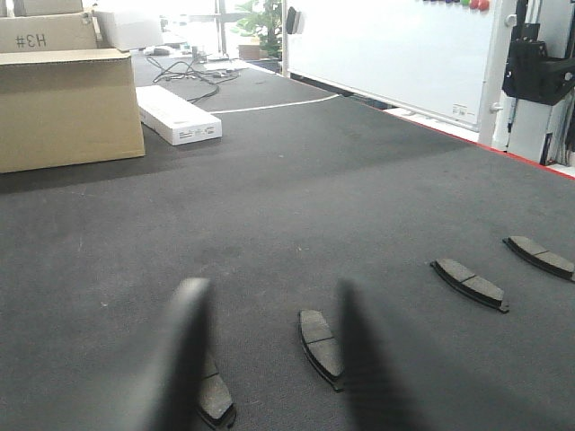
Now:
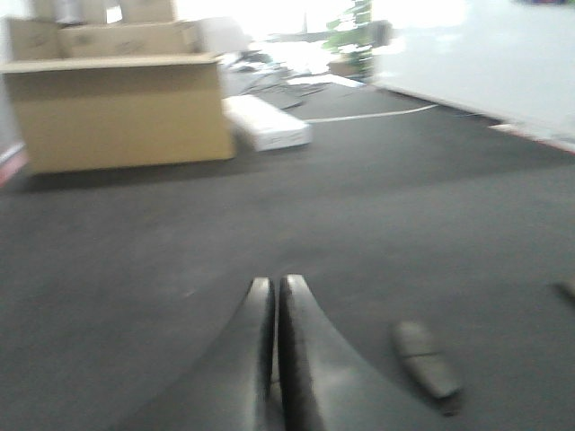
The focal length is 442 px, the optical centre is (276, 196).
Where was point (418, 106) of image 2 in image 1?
[327, 94]
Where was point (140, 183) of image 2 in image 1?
[46, 188]
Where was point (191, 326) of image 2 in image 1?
[107, 337]
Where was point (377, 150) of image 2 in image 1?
[288, 141]
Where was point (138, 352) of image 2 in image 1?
[54, 369]
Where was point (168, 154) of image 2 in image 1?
[75, 155]
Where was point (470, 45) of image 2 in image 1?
[369, 36]
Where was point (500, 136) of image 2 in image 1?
[397, 123]
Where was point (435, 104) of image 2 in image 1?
[342, 92]
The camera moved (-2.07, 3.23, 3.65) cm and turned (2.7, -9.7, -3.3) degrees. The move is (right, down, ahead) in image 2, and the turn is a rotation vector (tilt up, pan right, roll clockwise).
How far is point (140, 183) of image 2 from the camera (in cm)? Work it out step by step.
Same point in image 1: (46, 188)
Lens distortion: small
Corrected for the turn = (46, 188) rotated by (-2.7, 9.7, 3.3) degrees = (134, 198)
Disparity in y = 198 - 183 = 15 px
Pixels from centre = 198 - 196 = 2 px
Depth = (focal length * move down - pixels from centre * move ahead) / disparity = (442 * 3.23 - 2 * 3.65) / 15 = (1427.66 - 7.3) / 15 = 1420.36 / 15 = 94.7 cm
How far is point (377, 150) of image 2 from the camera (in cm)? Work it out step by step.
Same point in image 1: (288, 141)
Lens distortion: small
Corrected for the turn = (288, 141) rotated by (-2.7, 9.7, 3.3) degrees = (366, 164)
Disparity in y = 164 - 150 = 14 px
Pixels from centre = 164 - 196 = -32 px
Depth = (focal length * move down - pixels from centre * move ahead) / disparity = (442 * 3.23 - (-32) * 3.65) / 14 = (1427.66 - (-116.8)) / 14 = 1544.46 / 14 = 110.3 cm
